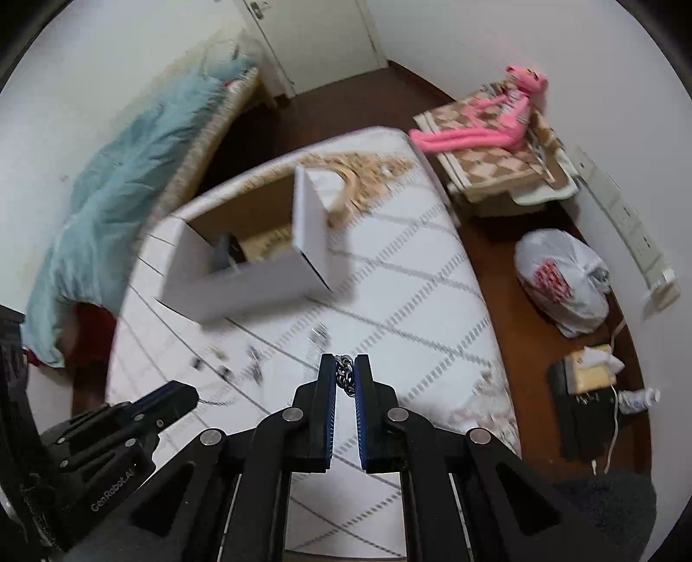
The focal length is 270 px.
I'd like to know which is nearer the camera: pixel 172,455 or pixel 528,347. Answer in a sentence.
Pixel 172,455 is nearer.

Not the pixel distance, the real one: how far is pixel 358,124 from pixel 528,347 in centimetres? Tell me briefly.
About 133.8 cm.

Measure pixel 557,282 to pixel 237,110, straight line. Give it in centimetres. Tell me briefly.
Around 152.3 cm.

